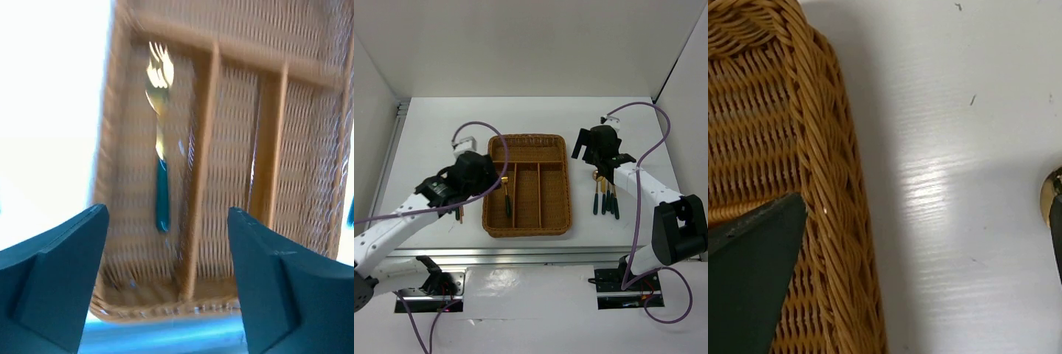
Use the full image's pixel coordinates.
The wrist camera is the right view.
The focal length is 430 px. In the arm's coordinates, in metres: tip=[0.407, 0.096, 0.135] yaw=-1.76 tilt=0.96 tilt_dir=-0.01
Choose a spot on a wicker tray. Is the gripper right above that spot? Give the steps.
Wicker tray: pixel (818, 108)
Where the gripper would land: (980, 193)
Gap right in the picture ≈ -0.075 m
Gap up in the picture ≈ 0.045 m
Picture right, in the arm's axes = (cos(yaw), sin(yaw)) = (cos(-1.76), sin(-1.76)) = (-0.188, -0.982)
Picture up, in the arm's axes = (-sin(yaw), cos(yaw)) = (0.982, -0.188)
Move = gap right × picture right + gap up × picture up = -0.075 × (-0.188, -0.982) + 0.045 × (0.982, -0.188) = (0.058, 0.065) m
Goal = tip + move = (0.407, 0.096) + (0.058, 0.065) = (0.465, 0.161) m
Length of the move = √(0.058² + 0.065²) = 0.087 m
Lined up (within 0.02 m)? 0.087 ≥ 0.02, so no
